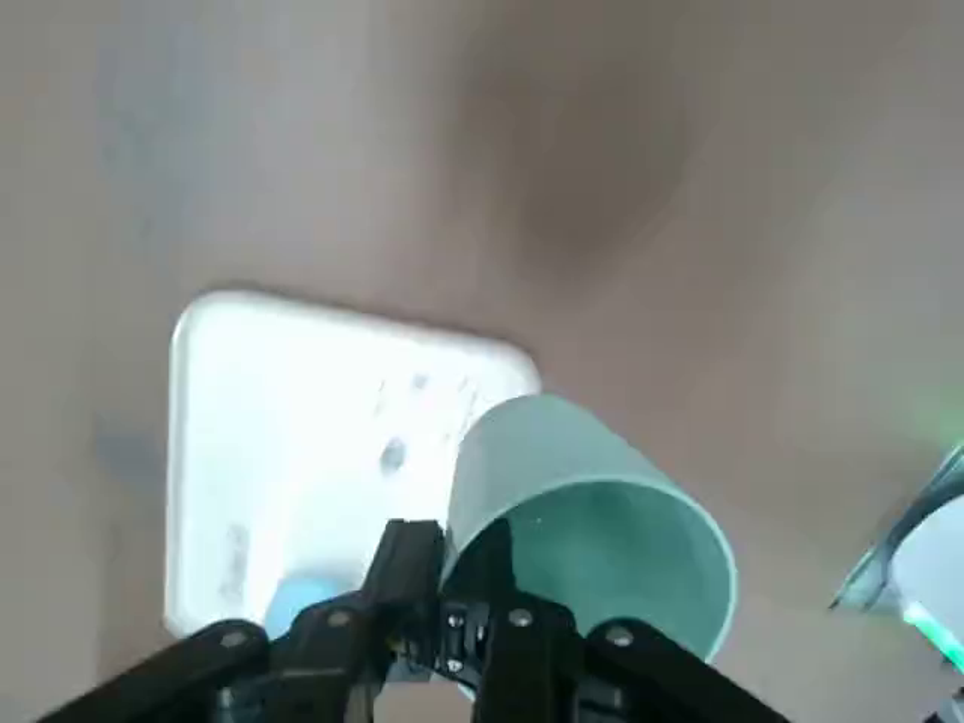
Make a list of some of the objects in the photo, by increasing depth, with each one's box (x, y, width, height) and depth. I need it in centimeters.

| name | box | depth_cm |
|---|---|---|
| white plastic tray | [166, 291, 373, 345] | 38.1 |
| light blue round object | [264, 577, 84, 63] | 44.8 |
| white round device | [890, 497, 74, 172] | 48.8 |

